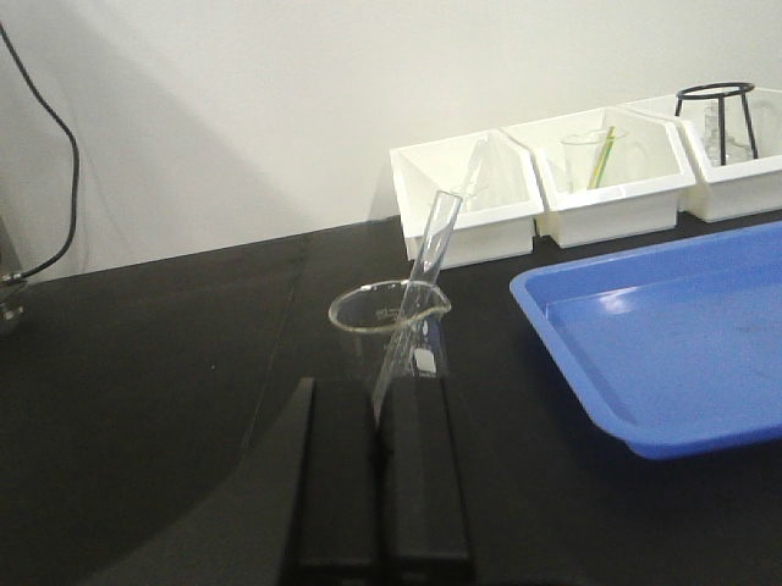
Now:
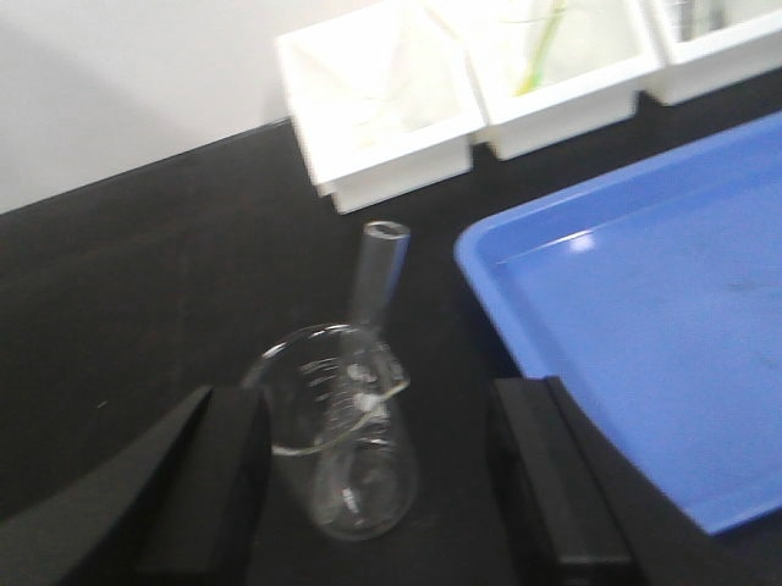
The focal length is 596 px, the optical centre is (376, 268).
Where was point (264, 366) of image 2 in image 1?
[351, 300]
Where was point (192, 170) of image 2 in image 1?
[306, 243]
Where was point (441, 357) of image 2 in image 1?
[488, 356]
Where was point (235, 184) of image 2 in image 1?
[339, 253]
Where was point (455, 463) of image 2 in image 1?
[487, 416]
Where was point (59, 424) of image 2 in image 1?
[177, 378]
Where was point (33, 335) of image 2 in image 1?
[165, 329]
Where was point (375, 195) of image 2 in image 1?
[452, 260]
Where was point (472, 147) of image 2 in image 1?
[537, 238]
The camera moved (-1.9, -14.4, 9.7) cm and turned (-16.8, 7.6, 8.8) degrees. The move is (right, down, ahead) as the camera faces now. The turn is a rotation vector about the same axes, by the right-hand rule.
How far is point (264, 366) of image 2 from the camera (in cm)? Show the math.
Same point in image 1: (351, 300)
Lens distortion: small
With the camera's turn undone = (351, 300) rotated by (16.8, -7.6, -8.8) degrees = (260, 132)
Shift in y = 132 - 366 = -234 px
Pixels from centre = 132 - 268 = -136 px
Depth = (focal length * move down - pixels from centre * move ahead) / shift = (596 * (-14.4) - (-136) * 9.7) / (-234) = (-8582.4 - (-1319.2)) / (-234) = -7263.2 / (-234) = 31.0 cm
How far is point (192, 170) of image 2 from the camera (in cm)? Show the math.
Same point in image 1: (306, 243)
Lens distortion: small
With the camera's turn undone = (306, 243) rotated by (16.8, -7.6, -8.8) degrees = (200, 77)
Shift in y = 77 - 170 = -93 px
Pixels from centre = 77 - 268 = -191 px
Depth = (focal length * move down - pixels from centre * move ahead) / shift = (596 * (-14.4) - (-191) * 9.7) / (-93) = (-8582.4 - (-1852.7)) / (-93) = -6729.7 / (-93) = 72.4 cm
